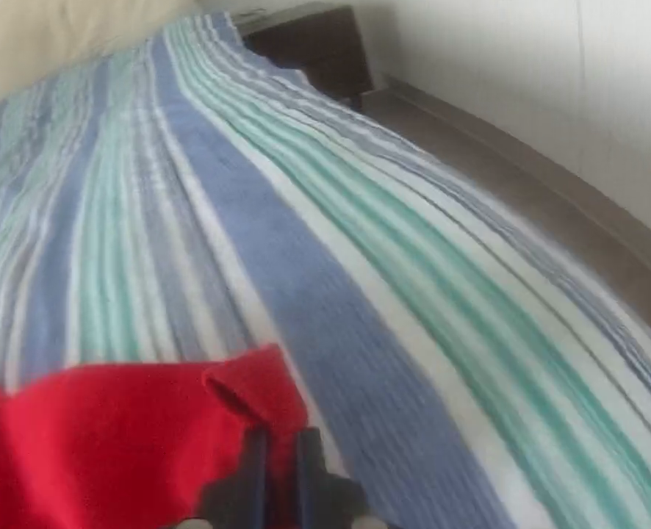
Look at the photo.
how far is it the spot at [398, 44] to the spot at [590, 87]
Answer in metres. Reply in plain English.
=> It comes to 0.915 m.
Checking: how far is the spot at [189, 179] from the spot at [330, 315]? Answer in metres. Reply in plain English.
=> Looks like 0.265 m.
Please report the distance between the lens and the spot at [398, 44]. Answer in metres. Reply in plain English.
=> The spot at [398, 44] sits about 1.553 m away.
